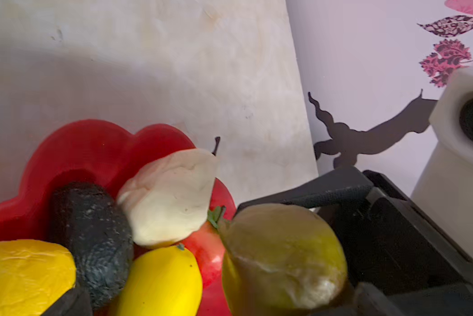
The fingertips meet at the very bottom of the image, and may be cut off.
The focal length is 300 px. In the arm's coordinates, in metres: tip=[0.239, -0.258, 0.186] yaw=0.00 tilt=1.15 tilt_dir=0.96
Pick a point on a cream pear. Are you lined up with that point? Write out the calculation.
Cream pear: pixel (169, 198)
Going straight down, the gripper lands at: (2, 283)
Error right in the picture ≈ 0.075 m
Error up in the picture ≈ 0.055 m
Picture right, in the arm's axes = (cos(yaw), sin(yaw)) = (cos(0.00), sin(0.00)) = (1.000, 0.000)
Picture up, in the arm's axes = (-sin(yaw), cos(yaw)) = (0.000, 1.000)
Move = error right × picture right + error up × picture up = 0.075 × (1.000, 0.000) + 0.055 × (0.000, 1.000) = (0.075, 0.055) m
Goal = tip + move = (0.239, -0.258) + (0.075, 0.055) = (0.314, -0.203) m
Distance to move = √(0.075² + 0.055²) = 0.093 m
Lined up (within 0.02 m)? 0.093 ≥ 0.02, so no
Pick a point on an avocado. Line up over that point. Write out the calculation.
Avocado: pixel (91, 235)
Going straight down, the gripper lands at: (2, 283)
Error right in the picture ≈ 0.026 m
Error up in the picture ≈ 0.027 m
Picture right, in the arm's axes = (cos(yaw), sin(yaw)) = (cos(0.00), sin(0.00)) = (1.000, 0.000)
Picture up, in the arm's axes = (-sin(yaw), cos(yaw)) = (0.000, 1.000)
Move = error right × picture right + error up × picture up = 0.026 × (1.000, 0.000) + 0.027 × (0.000, 1.000) = (0.026, 0.027) m
Goal = tip + move = (0.239, -0.258) + (0.026, 0.027) = (0.265, -0.231) m
Distance to move = √(0.026² + 0.027²) = 0.037 m
Already lined up (within 0.02 m)? 0.037 ≥ 0.02, so no
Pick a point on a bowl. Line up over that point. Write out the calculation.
Bowl: pixel (79, 146)
Going straight down, the gripper lands at: (2, 283)
Error right in the picture ≈ 0.013 m
Error up in the picture ≈ 0.082 m
Picture right, in the arm's axes = (cos(yaw), sin(yaw)) = (cos(0.00), sin(0.00)) = (1.000, 0.000)
Picture up, in the arm's axes = (-sin(yaw), cos(yaw)) = (0.000, 1.000)
Move = error right × picture right + error up × picture up = 0.013 × (1.000, 0.000) + 0.082 × (0.000, 1.000) = (0.013, 0.082) m
Goal = tip + move = (0.239, -0.258) + (0.013, 0.082) = (0.252, -0.176) m
Distance to move = √(0.013² + 0.082²) = 0.083 m
Already lined up (within 0.02 m)? 0.083 ≥ 0.02, so no
